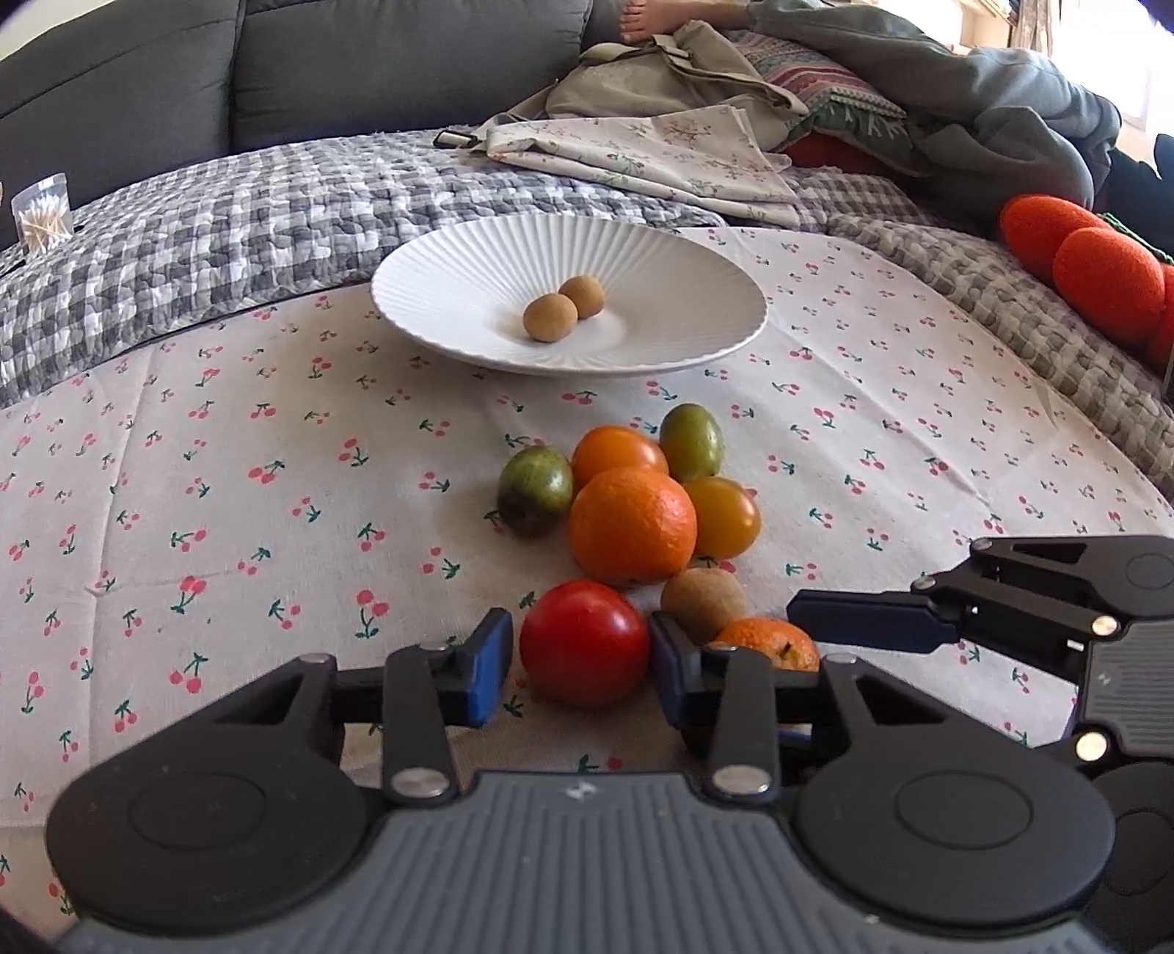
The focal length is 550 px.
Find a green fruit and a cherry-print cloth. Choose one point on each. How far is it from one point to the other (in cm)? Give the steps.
Green fruit: at (536, 485), depth ≈ 18.8 cm
Cherry-print cloth: at (250, 492), depth ≈ 20.4 cm
Gap in the image plane ≈ 12.6 cm
Depth gap = 20.4 - 18.8 = 1.6 cm
Straight-line distance = √(gap in the image plane² + depth gap²) = √(12.6² + 1.6²) = 12.7 cm
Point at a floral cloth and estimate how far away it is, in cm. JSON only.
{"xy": [698, 157], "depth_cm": 50.7}
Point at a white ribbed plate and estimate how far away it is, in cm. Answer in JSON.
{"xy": [458, 289], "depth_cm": 29.8}
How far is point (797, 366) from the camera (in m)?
0.307
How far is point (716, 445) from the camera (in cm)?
21.8
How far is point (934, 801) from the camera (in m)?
0.047
